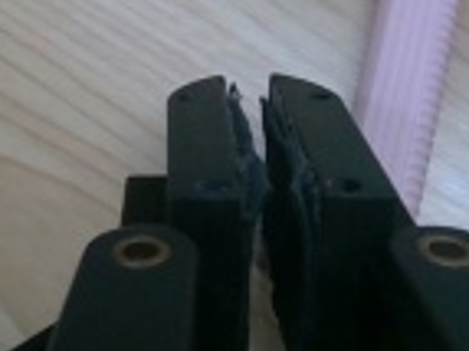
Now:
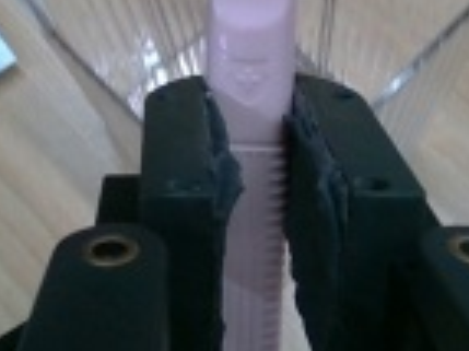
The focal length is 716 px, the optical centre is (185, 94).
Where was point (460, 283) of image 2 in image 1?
on the gripper
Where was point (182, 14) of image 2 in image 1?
out of view
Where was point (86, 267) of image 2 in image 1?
on the gripper
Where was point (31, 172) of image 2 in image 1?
out of view
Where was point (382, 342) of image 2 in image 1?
on the gripper
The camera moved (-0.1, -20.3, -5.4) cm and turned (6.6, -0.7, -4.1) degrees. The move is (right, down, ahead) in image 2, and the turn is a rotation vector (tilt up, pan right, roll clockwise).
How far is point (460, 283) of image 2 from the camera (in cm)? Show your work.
Same point in image 1: it moves with the camera, so can't triangulate
Depth by eye ≈ 6.5 cm
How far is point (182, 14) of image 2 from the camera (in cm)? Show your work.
Same point in image 1: out of view, so can't triangulate
Depth by eye ≈ 28.4 cm
